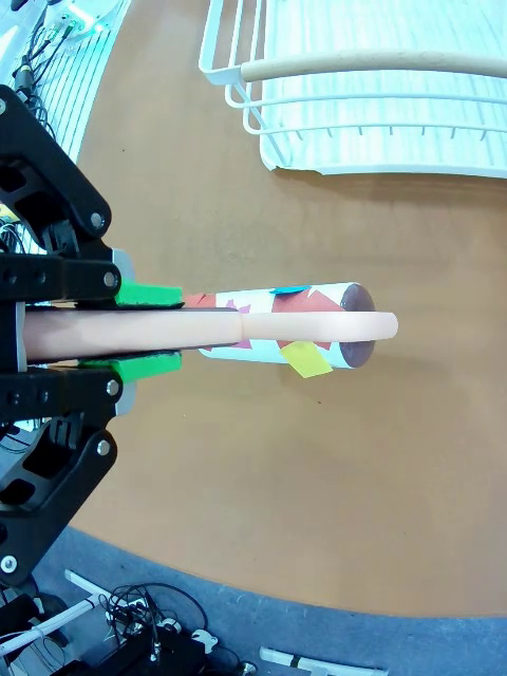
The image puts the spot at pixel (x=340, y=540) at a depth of 0.29 metres.
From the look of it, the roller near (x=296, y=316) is 0.15 metres from the camera.
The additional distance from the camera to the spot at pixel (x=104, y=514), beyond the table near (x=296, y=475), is 0.07 metres.
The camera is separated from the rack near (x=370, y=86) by 0.30 metres.
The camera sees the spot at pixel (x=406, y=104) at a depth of 0.29 metres.
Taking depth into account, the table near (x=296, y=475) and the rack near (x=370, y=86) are 0.37 metres apart.
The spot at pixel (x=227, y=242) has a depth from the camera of 0.35 metres.
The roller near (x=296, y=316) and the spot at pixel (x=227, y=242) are 0.21 metres apart.
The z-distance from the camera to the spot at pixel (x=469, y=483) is 0.26 metres.
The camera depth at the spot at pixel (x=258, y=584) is 0.31 metres.
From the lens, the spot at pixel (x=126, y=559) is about 1.30 metres away.
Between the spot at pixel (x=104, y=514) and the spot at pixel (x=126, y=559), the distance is 1.18 metres.
